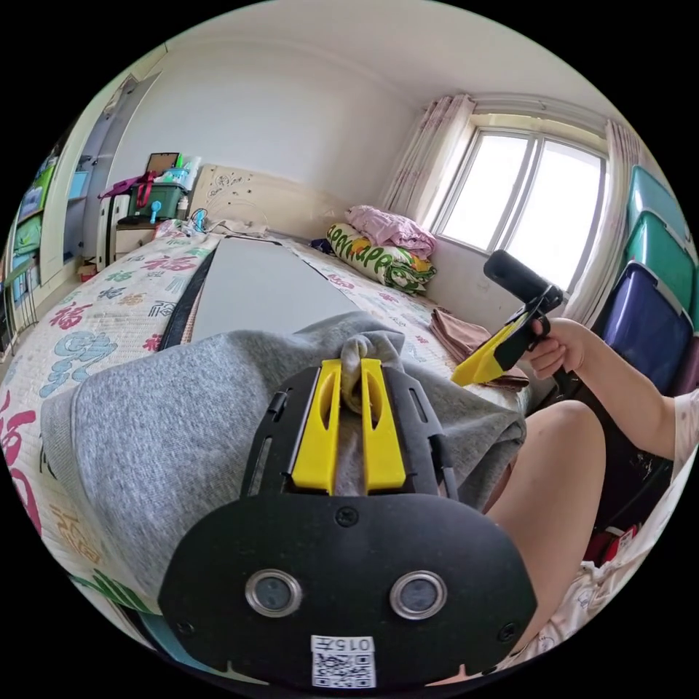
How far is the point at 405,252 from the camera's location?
58.44 inches

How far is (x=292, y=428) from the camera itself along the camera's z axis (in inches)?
3.04

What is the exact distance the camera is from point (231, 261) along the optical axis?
68.8cm

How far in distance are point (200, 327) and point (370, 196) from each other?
2822mm

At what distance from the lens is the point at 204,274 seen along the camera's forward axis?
0.520 m

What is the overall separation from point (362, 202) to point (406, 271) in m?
1.480

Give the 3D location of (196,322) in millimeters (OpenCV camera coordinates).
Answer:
(-296, -64, 319)

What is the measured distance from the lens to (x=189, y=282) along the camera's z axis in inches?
17.81

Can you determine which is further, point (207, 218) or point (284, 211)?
point (284, 211)

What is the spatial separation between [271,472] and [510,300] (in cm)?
170.7

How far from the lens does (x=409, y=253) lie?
151.6 cm

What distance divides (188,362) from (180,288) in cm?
44.3

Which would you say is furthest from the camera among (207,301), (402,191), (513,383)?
(402,191)

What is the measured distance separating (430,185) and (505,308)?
1.462 meters

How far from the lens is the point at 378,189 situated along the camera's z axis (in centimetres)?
215.9

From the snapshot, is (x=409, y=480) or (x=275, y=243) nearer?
(x=409, y=480)

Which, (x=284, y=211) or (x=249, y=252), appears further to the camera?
(x=284, y=211)

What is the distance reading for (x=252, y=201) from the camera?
163.4 cm

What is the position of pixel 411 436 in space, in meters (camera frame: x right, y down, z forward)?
(0.023, 0.031, 0.075)

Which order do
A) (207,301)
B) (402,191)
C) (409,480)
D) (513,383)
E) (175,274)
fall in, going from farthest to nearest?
1. (402,191)
2. (513,383)
3. (175,274)
4. (207,301)
5. (409,480)

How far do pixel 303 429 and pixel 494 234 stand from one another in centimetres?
220.1

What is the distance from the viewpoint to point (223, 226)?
1.356 metres

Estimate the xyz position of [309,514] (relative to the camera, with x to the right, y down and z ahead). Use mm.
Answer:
(-12, 44, 46)
